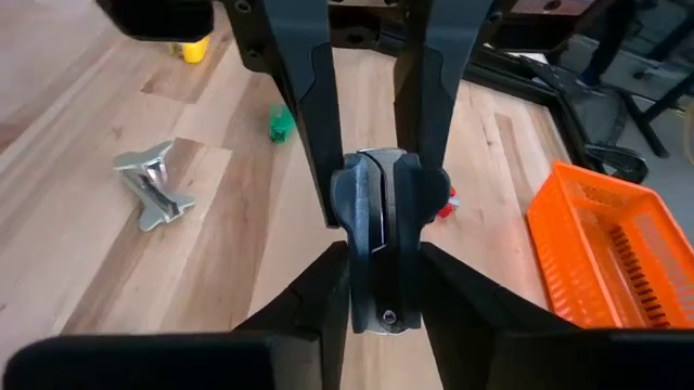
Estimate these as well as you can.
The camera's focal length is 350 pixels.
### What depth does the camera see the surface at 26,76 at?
26.4 centimetres

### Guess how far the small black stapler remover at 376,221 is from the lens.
10.0 centimetres

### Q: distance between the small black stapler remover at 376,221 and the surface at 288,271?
14.8 centimetres

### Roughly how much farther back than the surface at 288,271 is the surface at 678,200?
191.6 centimetres

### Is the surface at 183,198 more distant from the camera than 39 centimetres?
No

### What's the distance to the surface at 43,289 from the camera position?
18.6 centimetres

